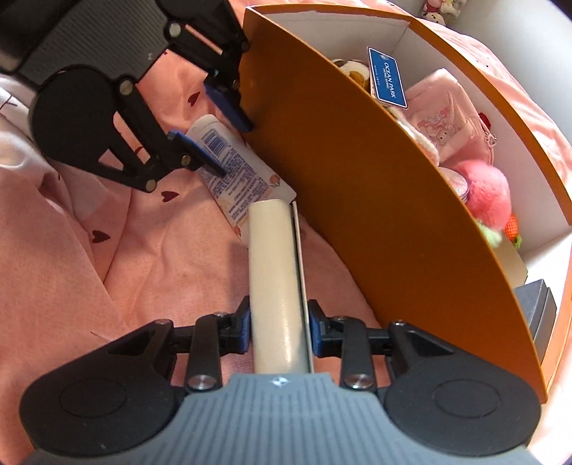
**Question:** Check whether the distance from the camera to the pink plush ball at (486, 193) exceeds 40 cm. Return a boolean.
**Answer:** False

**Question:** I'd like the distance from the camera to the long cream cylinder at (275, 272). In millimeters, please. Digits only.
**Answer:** 118

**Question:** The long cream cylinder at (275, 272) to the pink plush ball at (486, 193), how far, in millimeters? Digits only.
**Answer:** 215

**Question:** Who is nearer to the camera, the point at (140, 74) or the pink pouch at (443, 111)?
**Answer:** point at (140, 74)

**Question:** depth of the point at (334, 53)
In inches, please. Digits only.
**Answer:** 7.7

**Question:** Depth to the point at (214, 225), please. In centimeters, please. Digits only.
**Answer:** 20.3

